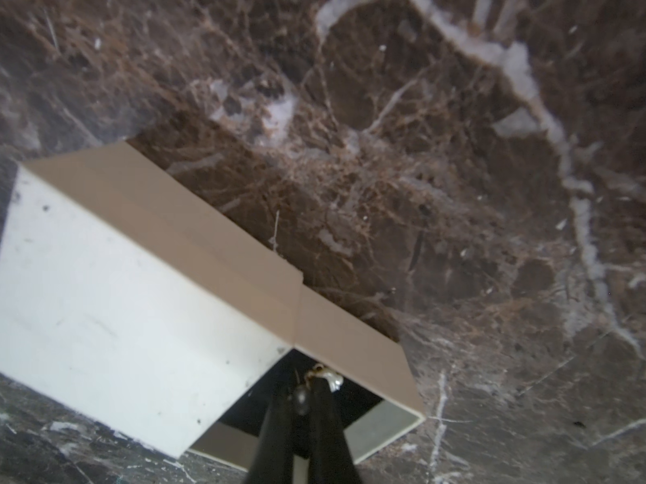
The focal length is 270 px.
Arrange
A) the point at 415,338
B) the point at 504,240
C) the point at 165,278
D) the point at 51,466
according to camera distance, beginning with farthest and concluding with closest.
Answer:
the point at 51,466
the point at 415,338
the point at 504,240
the point at 165,278

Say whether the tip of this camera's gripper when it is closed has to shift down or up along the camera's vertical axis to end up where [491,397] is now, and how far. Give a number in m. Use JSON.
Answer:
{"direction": "down", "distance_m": 0.025}

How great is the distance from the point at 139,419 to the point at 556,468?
235 millimetres

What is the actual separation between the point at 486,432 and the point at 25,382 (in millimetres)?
216

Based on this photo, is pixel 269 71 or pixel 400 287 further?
pixel 400 287

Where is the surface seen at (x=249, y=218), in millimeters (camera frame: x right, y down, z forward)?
(-28, -8, 102)

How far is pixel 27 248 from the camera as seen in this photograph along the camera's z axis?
6.4cm

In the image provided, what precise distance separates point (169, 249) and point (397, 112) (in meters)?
0.078

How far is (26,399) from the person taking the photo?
0.148m

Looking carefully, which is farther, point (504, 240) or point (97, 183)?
point (504, 240)

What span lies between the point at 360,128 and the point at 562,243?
0.287 ft

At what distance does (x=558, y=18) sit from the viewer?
7.9cm

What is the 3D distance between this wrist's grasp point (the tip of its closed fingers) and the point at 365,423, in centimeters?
4.0

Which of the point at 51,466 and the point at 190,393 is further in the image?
the point at 51,466

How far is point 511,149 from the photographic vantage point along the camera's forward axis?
3.70 inches

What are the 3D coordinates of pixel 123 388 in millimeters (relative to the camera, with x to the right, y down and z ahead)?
(-68, 46, 86)

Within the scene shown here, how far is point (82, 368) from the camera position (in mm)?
83

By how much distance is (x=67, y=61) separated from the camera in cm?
7.8

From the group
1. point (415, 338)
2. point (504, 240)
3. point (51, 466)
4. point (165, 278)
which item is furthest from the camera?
point (51, 466)

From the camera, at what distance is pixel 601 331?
5.09 inches

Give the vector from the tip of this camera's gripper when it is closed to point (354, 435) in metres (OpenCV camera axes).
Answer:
(0.021, 0.030, 0.027)

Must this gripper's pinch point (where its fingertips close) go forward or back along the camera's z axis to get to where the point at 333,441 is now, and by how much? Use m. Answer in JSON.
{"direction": "back", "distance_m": 0.028}

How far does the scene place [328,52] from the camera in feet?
0.263

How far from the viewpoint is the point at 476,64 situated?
83 millimetres

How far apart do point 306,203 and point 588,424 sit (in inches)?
7.53

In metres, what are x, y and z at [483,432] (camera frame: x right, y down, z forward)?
(0.090, 0.101, 0.162)

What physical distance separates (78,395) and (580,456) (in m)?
0.260
